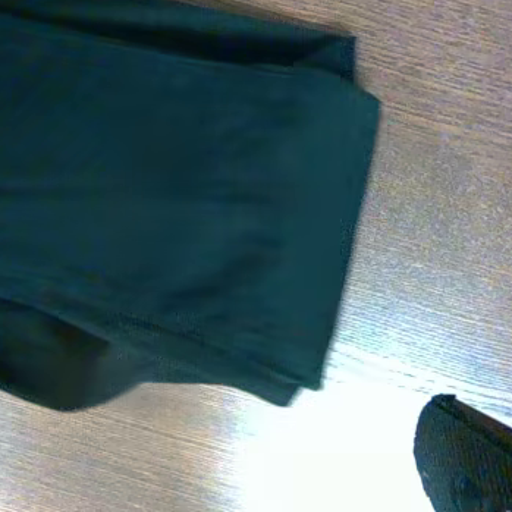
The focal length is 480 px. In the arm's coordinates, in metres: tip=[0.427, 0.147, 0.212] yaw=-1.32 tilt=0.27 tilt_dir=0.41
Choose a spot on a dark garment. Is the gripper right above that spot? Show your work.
Dark garment: pixel (50, 165)
Where the gripper would land: (212, 248)
Error right in the image: about -0.104 m
Error up in the image: about 0.053 m
Image right, in the arm's axes = (cos(yaw), sin(yaw)) = (cos(-1.32), sin(-1.32)) = (0.248, -0.969)
Image up, in the arm's axes = (-sin(yaw), cos(yaw)) = (0.969, 0.248)
Move = error right * image right + error up * image up = -0.104 * (0.248, -0.969) + 0.053 * (0.969, 0.248) = (0.026, 0.114) m
Goal = tip + move = (0.427, 0.147) + (0.026, 0.114) = (0.453, 0.261) m
Distance to move = sqrt(0.026^2 + 0.114^2) = 0.117 m
Lined up (within 0.02 m)? 0.117 >= 0.02, so no
